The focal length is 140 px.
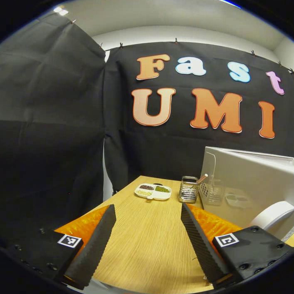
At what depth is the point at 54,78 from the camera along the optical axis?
0.511 meters

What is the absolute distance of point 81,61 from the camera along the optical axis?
68.5cm

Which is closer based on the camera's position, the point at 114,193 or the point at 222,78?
the point at 222,78

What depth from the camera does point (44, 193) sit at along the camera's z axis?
1.634 ft

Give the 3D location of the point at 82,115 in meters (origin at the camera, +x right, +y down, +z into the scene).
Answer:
(-0.416, -0.233, 0.771)

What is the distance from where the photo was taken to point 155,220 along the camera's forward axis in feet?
1.141

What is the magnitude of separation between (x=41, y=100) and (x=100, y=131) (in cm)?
53.7

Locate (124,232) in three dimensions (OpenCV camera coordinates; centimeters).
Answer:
(-5.5, 24.4, 26.5)

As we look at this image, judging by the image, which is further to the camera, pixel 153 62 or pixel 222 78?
pixel 153 62

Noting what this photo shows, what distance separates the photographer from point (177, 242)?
236mm

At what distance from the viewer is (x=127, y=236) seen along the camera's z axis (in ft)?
0.825

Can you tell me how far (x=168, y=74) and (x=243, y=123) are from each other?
0.687 meters

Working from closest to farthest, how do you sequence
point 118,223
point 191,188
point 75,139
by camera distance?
point 118,223 < point 191,188 < point 75,139

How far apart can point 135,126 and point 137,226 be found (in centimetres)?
79.3

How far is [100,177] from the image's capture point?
0.978 metres

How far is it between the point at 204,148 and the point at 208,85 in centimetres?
51.7

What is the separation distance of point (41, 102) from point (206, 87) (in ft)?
3.355

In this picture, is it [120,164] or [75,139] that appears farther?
[120,164]

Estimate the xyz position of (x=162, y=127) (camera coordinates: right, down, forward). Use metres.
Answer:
(0.105, -0.152, 0.904)

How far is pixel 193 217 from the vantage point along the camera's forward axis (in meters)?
0.106

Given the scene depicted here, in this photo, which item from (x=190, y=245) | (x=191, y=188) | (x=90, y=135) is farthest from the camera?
(x=90, y=135)

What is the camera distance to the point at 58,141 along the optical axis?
0.594 meters

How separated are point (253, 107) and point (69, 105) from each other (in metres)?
1.220
